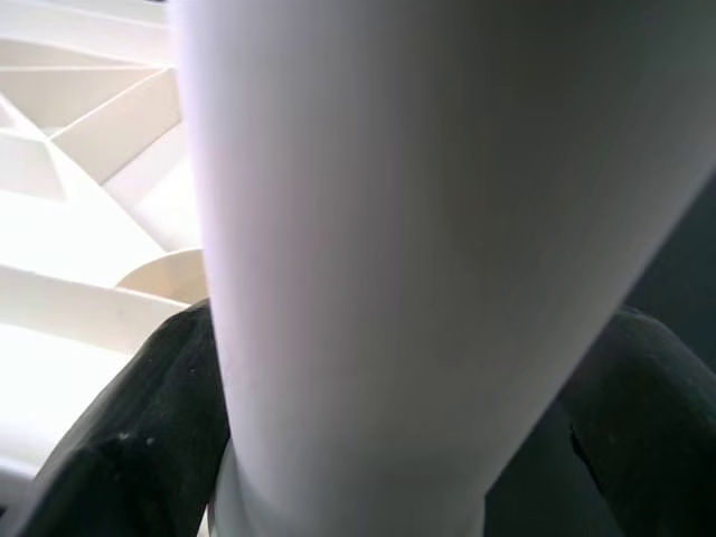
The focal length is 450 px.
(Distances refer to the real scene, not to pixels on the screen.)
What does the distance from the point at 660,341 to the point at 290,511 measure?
0.059 metres

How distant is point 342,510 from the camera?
0.060 metres

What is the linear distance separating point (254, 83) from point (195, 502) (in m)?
0.055

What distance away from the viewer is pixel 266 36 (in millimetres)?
43

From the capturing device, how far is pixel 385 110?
0.043 meters

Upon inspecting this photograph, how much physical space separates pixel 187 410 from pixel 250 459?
1.2cm

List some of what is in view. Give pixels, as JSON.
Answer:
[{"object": "leg", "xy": [425, 225]}]

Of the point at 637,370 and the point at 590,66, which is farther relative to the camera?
the point at 637,370

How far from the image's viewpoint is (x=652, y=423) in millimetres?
62

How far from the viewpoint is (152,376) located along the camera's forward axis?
0.202ft

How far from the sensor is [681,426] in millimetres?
59

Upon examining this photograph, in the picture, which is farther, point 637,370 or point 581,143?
point 637,370

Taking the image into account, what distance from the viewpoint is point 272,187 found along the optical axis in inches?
1.98

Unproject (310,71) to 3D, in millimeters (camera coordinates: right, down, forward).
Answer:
(-5, -18, 43)

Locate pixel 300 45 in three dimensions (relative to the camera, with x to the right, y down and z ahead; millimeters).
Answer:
(-6, -20, 42)

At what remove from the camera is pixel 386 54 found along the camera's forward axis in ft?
0.134

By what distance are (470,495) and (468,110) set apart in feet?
0.174
